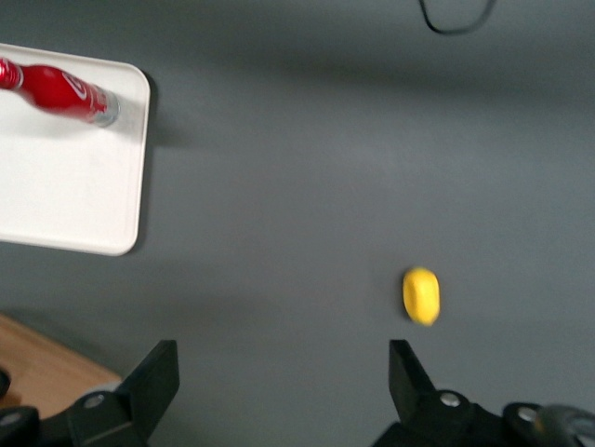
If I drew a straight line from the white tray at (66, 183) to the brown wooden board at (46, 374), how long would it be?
A string stretched from the white tray at (66, 183) to the brown wooden board at (46, 374) would measure 26.2 cm.

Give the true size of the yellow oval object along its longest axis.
The overall length of the yellow oval object works out to 8.3 cm.

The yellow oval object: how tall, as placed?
The yellow oval object rises 4.4 cm from the table.

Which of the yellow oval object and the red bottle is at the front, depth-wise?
In the comparison between the yellow oval object and the red bottle, the closer to the camera is the red bottle.

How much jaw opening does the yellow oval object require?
The yellow oval object is approximately 4.9 cm in width.

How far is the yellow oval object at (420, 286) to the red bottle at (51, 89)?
The estimated distance from the red bottle at (51, 89) to the yellow oval object at (420, 286) is 51.2 cm.

